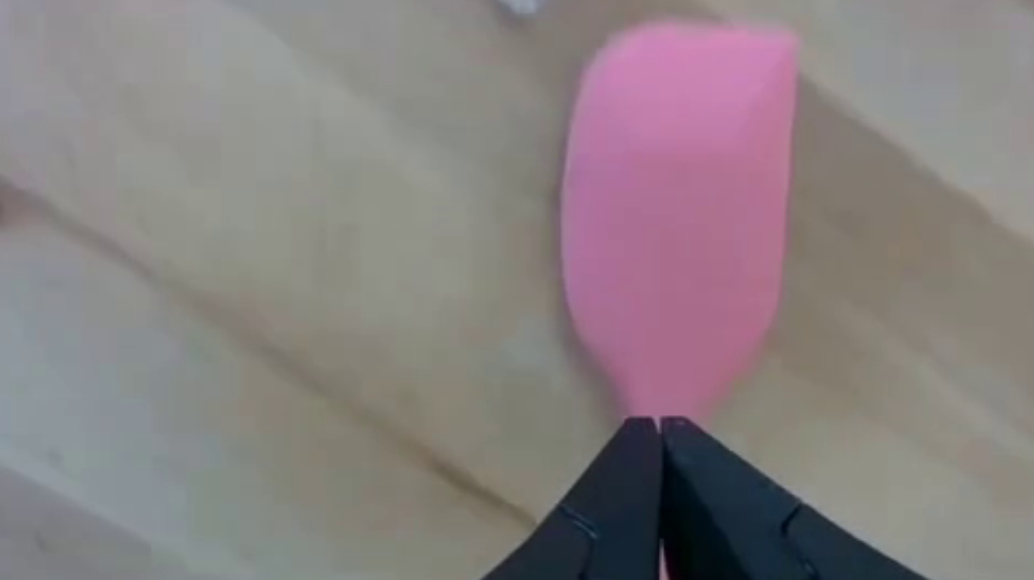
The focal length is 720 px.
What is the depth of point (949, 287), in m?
0.13
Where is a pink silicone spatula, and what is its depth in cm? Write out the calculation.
Location: (678, 176)
Opposite edges: (564, 212), (784, 228)
Size in the image = √((784 − 564)² + (228 − 212)²) = 221 px
Real size ≈ 3.9 cm
Depth = focal length × real size / size in the image = 720 × 3.9 / 221 = 12.7 cm
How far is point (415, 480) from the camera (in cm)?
12.9
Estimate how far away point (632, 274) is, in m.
0.13
